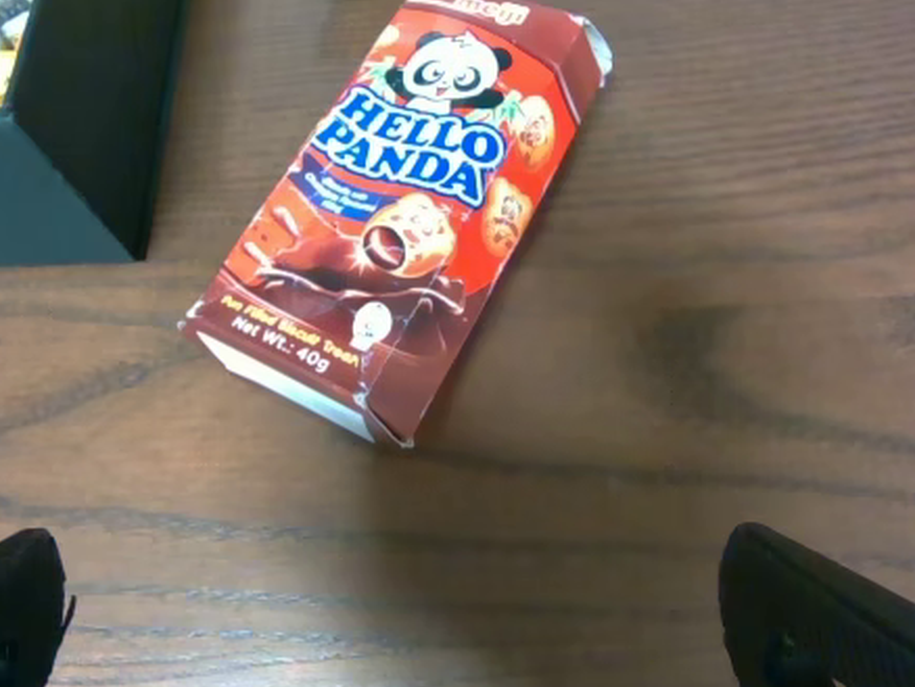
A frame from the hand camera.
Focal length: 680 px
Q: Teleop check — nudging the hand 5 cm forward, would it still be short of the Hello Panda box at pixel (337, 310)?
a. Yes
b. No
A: a
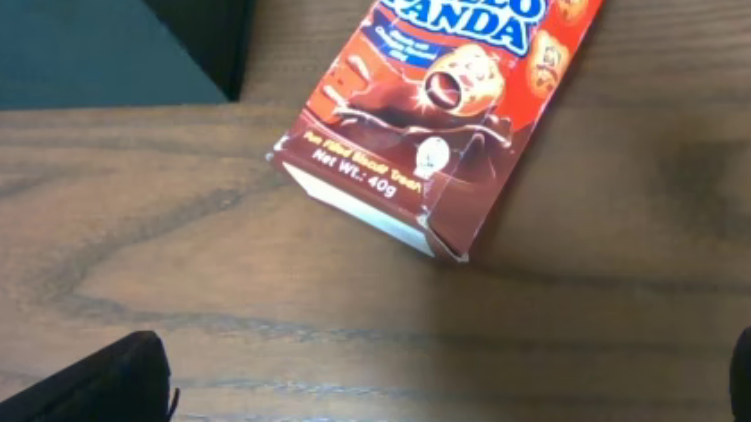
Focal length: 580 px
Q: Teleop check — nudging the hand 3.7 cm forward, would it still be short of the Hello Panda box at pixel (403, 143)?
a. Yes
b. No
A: a
